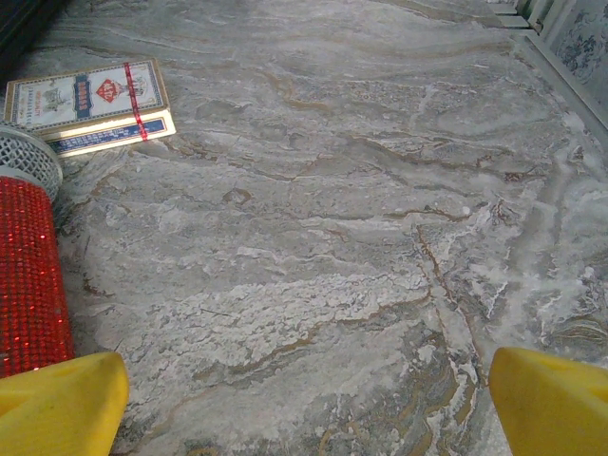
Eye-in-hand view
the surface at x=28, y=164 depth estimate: 0.17 metres
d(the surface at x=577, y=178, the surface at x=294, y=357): 0.20 metres
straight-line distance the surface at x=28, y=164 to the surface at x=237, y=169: 0.10 metres
